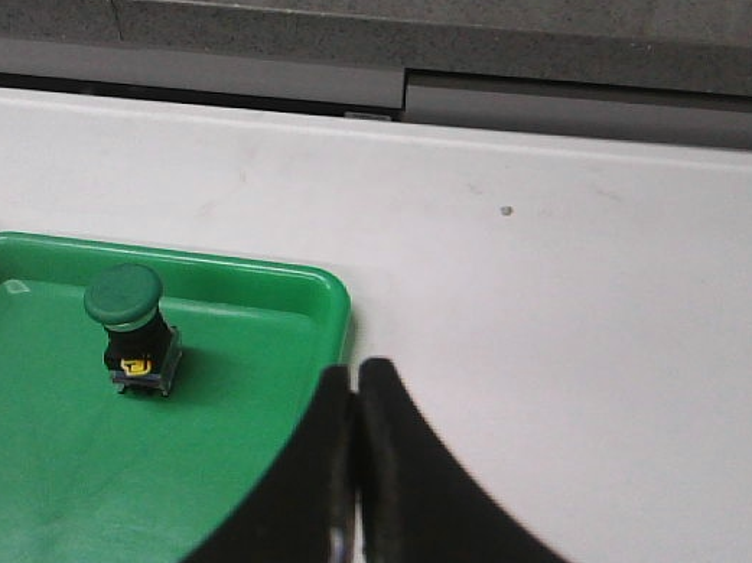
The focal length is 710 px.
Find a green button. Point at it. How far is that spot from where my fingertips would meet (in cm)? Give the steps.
Where the fingertips would meet: at (368, 418), depth ~ 11.7 cm
Green button: at (121, 296), depth ~ 36.0 cm
Ahead = object depth - fingertip depth = 36.0 - 11.7 = 24.3 cm
Right of the fingertips ~ -11.8 cm
Down from the fingertips ~ 0.5 cm
Total distance = sqrt(ahead**2 + right**2 + down**2) = sqrt(24.3**2 + (-11.8)**2 + 0.5**2) = 27.0 cm
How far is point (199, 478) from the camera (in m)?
0.373
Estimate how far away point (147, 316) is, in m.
0.362
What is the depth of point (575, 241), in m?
0.496
